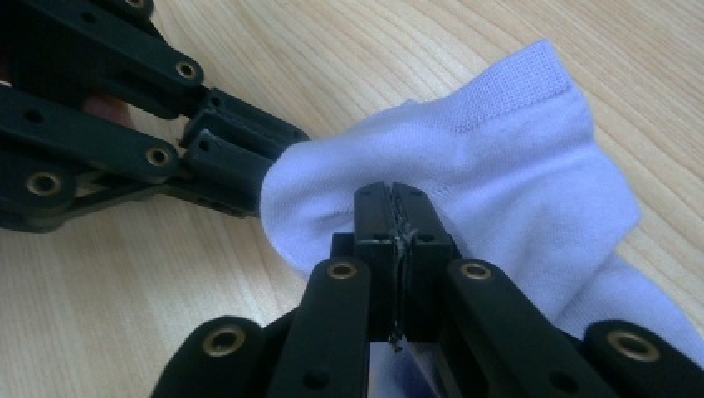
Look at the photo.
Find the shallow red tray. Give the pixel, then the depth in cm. Shallow red tray not visible
